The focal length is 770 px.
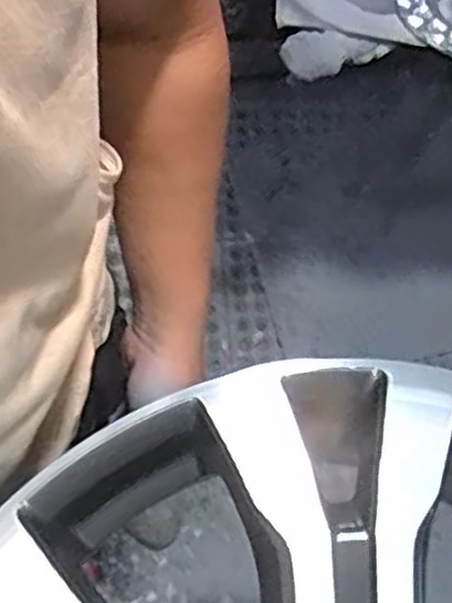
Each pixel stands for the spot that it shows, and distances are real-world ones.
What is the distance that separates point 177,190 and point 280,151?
1062mm

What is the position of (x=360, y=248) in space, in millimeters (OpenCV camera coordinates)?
(262, -103, 1479)

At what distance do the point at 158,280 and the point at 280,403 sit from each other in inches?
7.18

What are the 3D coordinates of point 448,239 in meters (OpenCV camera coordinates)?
(0.494, -0.137, 1.679)

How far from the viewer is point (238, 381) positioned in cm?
40.8

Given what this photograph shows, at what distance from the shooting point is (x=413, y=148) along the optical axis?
1.476 meters

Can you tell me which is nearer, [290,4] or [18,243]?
[18,243]

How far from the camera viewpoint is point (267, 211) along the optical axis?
4.999 ft

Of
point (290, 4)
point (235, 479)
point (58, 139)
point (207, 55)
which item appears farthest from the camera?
point (290, 4)

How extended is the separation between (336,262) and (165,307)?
0.957 metres

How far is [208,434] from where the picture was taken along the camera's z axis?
0.404 m

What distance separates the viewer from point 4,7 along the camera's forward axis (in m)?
0.240

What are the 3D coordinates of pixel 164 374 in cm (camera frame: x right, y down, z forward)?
(-4.6, 5.5, 59.0)

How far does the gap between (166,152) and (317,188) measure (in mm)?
1061

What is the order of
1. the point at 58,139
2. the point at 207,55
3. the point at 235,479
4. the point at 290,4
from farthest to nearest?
1. the point at 290,4
2. the point at 207,55
3. the point at 235,479
4. the point at 58,139

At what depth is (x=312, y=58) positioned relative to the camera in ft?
2.454

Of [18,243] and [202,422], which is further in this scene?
[202,422]

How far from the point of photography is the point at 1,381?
14.28 inches

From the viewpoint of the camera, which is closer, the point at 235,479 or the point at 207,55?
the point at 235,479

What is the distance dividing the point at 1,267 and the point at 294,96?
130.9 centimetres

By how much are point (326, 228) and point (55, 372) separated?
1151 millimetres

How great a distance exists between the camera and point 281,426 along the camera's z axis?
406 millimetres

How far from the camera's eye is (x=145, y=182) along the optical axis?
0.513 meters
